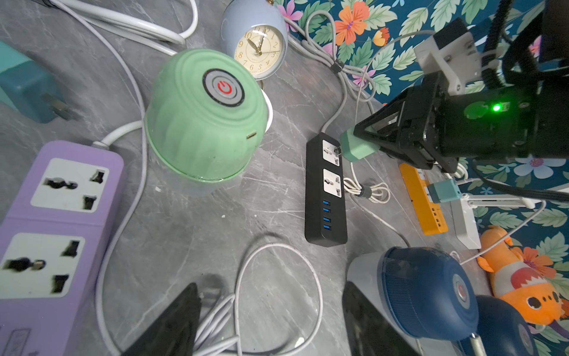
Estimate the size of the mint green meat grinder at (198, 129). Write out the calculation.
Physical span ≈ 9.0 cm
Opposite edges: (177, 173), (234, 59)
Span in pixels = √((234 − 177)² + (173 − 59)²) = 127 px
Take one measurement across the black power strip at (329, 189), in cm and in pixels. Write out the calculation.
Physical span ≈ 5.8 cm
Opposite edges: (305, 191), (344, 188)
Span in pixels = √((344 − 305)² + (191 − 188)²) = 39 px
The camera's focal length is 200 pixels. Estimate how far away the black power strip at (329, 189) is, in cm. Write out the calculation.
Distance = focal length × physical span ÷ span in pixels = 200 × 5.8 ÷ 39 = 29.7 cm
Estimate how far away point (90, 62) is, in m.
0.20
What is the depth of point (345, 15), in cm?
42.1
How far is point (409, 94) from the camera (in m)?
0.21
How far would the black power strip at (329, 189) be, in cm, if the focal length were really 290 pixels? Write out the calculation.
Distance = focal length × physical span ÷ span in pixels = 290 × 5.8 ÷ 39 = 43.1 cm
